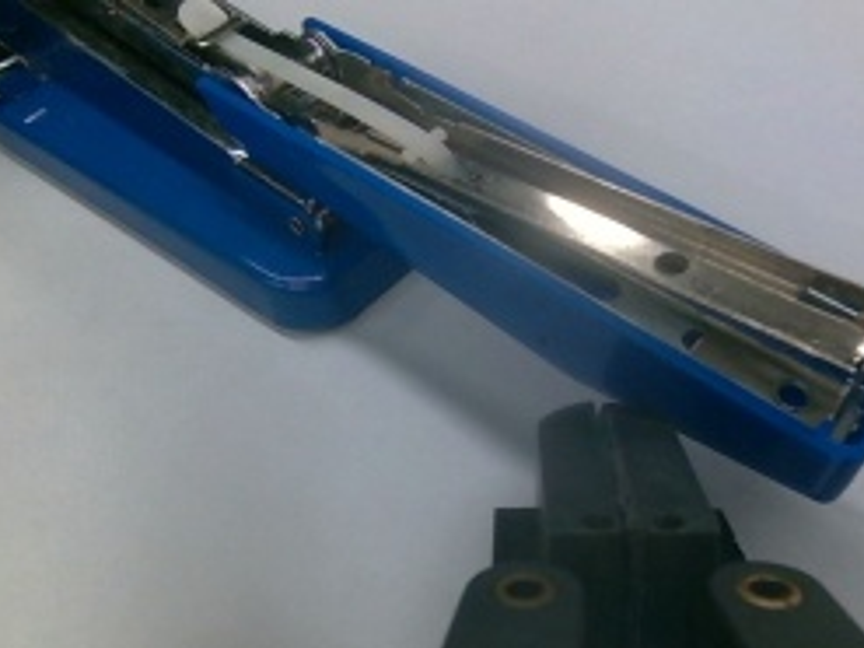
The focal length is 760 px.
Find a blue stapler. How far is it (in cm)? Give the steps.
Pixel: (271, 148)
Edges: (311, 328), (430, 79)
Apparent span = sqrt((430 - 311)**2 + (328 - 79)**2) = 276 px
True span ~ 4.5 cm
Depth = focal length * true span / apparent span = 760 * 4.5 / 276 = 12.4 cm
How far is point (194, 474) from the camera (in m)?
0.12
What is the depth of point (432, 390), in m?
0.13
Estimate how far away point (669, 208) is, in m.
0.10
